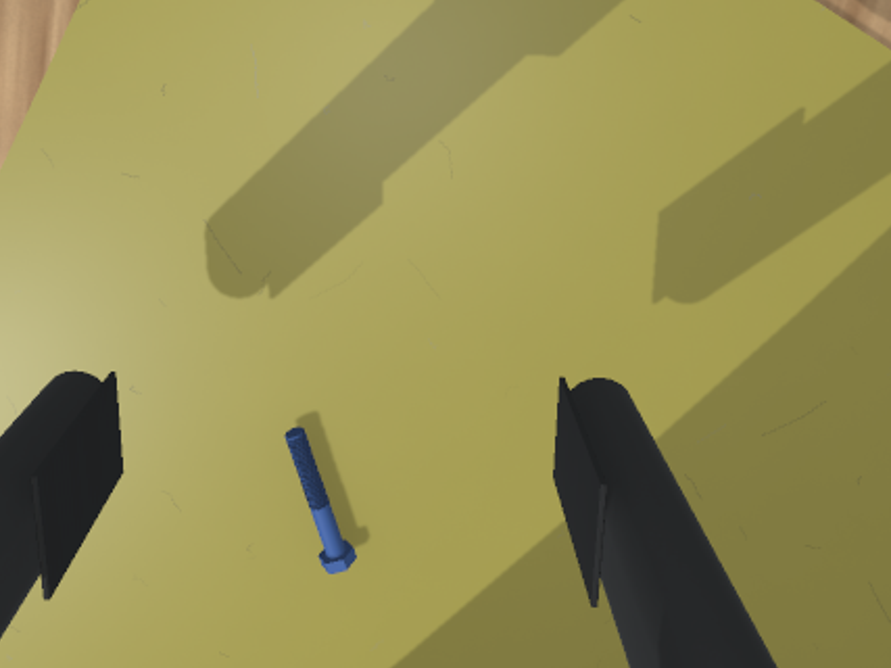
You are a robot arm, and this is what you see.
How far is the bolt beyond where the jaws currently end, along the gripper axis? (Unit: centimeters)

~3.2 centimetres

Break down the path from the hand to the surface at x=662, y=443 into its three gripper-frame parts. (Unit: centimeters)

right: 7.4 centimetres / down: 2.5 centimetres / forward: 3.8 centimetres

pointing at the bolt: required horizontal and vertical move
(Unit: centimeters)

left: 0.7 centimetres / down: 3.9 centimetres

